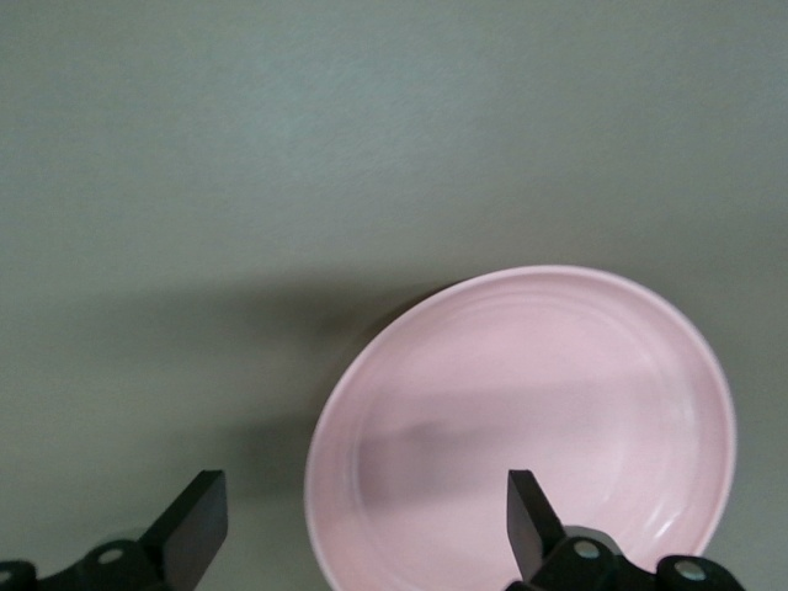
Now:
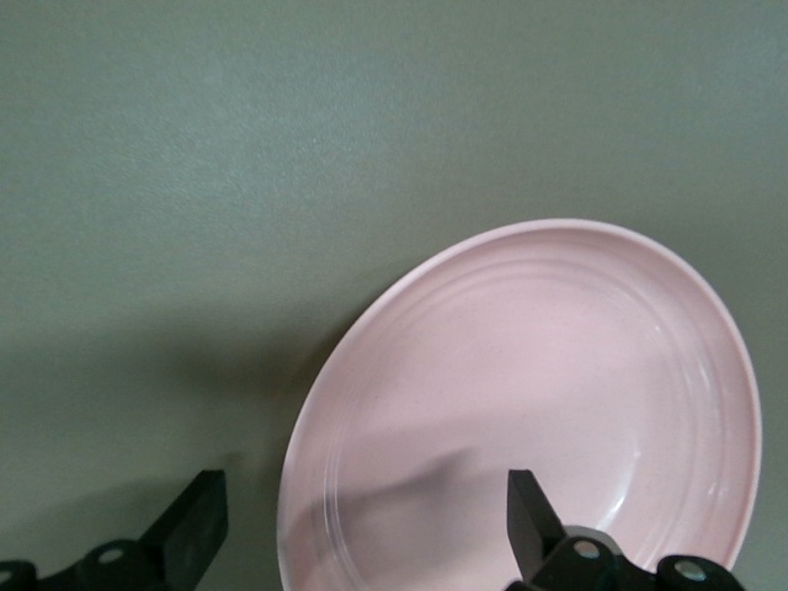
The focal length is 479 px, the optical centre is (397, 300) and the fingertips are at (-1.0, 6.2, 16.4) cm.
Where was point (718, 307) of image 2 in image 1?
[701, 348]
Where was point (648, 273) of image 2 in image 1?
[640, 313]
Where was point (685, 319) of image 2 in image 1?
[672, 353]
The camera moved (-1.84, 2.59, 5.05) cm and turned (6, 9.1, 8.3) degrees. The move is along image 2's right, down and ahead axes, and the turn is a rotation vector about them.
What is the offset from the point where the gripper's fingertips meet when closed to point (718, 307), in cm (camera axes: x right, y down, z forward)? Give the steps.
In image 1: (701, 348)
Lens distortion: small
With the camera's turn undone = (701, 348) rotated by (-6, -9.1, -8.3) degrees = (613, 357)
Parallax in x = 613 - 718 = -105 px
Pixels from centre = 613 - 397 = 216 px
Depth = (focal length * move right - pixels from centre * move ahead) / parallax = (479 * (-1.84) - 216 * 5.05) / (-105) = (-881.36 - 1090.8) / (-105) = -1972.16 / (-105) = 18.8 cm
Right of the camera = (x - centre x) * depth / focal length = (718 - 397) * 18.8 / 479 = 12.6 cm
Down from the camera = (y - centre y) * depth / focal length = (307 - 300) * 18.8 / 479 = 0.3 cm
Offset = (right, down, depth) - fingertips = (12.6, 0.3, 18.8) - (-1.0, 6.2, 16.4) = (13.6, -5.9, 2.4) cm
Between the fingers? no
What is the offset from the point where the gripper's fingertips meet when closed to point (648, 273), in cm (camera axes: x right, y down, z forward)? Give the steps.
In image 1: (640, 313)
Lens distortion: small
With the camera's turn undone = (640, 313) rotated by (-6, -9.1, -8.3) degrees = (555, 333)
Parallax in x = 555 - 648 = -93 px
Pixels from centre = 555 - 397 = 158 px
Depth = (focal length * move right - pixels from centre * move ahead) / parallax = (479 * (-1.84) - 158 * 5.05) / (-93) = (-881.36 - 797.9) / (-93) = -1679.26 / (-93) = 18.1 cm
Right of the camera = (x - centre x) * depth / focal length = (648 - 397) * 18.1 / 479 = 9.5 cm
Down from the camera = (y - centre y) * depth / focal length = (273 - 300) * 18.1 / 479 = -1.0 cm
Offset = (right, down, depth) - fingertips = (9.5, -1.0, 18.1) - (-1.0, 6.2, 16.4) = (10.5, -7.2, 1.7) cm
Between the fingers? no
